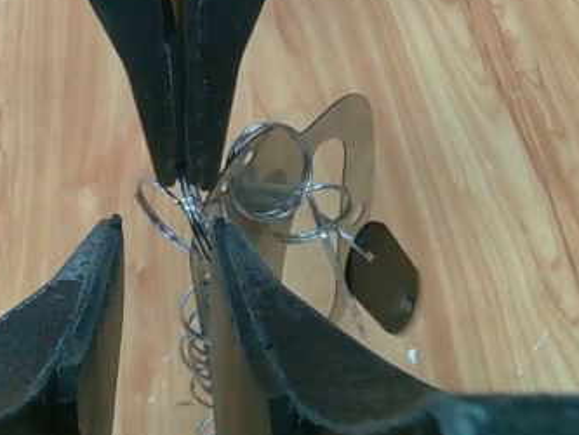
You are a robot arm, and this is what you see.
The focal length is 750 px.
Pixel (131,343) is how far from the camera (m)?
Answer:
That's 0.368 metres.
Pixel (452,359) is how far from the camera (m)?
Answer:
That's 0.318 metres.
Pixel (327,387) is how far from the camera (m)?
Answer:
That's 0.077 metres.
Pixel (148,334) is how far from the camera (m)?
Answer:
That's 0.368 metres.
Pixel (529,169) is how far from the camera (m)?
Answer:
That's 0.344 metres.
